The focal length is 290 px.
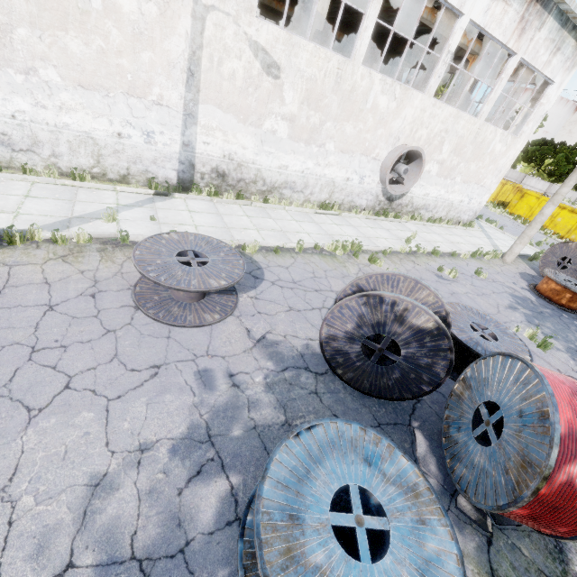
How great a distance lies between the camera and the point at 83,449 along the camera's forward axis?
133 inches

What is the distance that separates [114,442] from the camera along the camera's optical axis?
3539 mm

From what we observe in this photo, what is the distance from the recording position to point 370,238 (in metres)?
12.1

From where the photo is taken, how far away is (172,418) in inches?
156

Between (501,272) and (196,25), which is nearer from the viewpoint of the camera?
(196,25)

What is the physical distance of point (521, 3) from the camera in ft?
37.5

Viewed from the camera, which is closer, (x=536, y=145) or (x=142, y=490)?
(x=142, y=490)

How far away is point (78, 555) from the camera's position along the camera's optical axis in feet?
8.90

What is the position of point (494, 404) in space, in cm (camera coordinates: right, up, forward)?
(302, -170, 423)

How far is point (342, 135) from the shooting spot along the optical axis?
38.5ft

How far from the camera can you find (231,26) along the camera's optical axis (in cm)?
827

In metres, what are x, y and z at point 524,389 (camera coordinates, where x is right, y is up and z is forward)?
(3.00, -1.29, 3.67)

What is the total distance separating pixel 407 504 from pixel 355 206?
13144 mm

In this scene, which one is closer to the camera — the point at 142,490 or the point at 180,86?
the point at 142,490

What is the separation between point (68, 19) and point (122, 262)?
620 cm

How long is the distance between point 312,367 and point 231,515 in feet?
8.67

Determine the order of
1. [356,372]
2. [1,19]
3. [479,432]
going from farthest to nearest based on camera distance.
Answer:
[1,19], [356,372], [479,432]

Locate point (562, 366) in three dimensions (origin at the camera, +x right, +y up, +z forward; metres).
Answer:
(7.54, -2.15, 7.95)

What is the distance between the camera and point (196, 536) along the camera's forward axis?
3053mm

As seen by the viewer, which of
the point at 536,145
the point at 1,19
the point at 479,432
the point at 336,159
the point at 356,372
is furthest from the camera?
the point at 536,145

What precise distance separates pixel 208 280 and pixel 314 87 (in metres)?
8.86

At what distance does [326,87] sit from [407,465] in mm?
11617

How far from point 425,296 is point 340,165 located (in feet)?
31.0
